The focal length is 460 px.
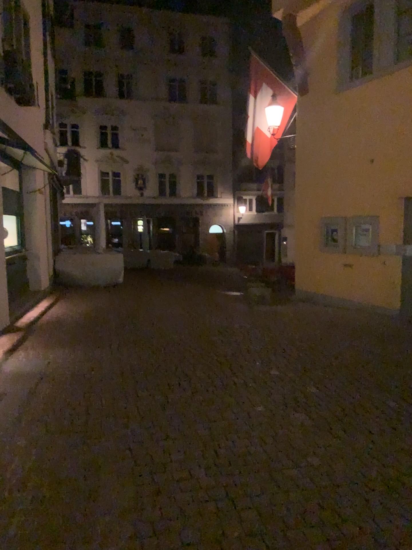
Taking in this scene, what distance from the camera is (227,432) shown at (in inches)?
132

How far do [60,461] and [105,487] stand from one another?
0.42m

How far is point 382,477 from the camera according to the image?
108 inches

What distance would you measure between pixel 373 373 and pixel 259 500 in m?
2.62

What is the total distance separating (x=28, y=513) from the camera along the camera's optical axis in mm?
2365

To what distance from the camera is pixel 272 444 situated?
10.4 ft

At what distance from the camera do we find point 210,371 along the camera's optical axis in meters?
4.73

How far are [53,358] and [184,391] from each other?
1.69m

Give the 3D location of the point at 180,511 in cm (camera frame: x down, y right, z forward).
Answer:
(128, -13, 242)

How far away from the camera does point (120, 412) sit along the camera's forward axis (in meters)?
3.67

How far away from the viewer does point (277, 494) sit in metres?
2.57

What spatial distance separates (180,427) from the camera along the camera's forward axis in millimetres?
3412

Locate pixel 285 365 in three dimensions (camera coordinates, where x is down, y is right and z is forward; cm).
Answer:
(104, 87, 496)

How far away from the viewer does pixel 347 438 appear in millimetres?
3254

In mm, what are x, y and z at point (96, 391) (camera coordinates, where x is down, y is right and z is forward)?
(1102, -981, 4125)
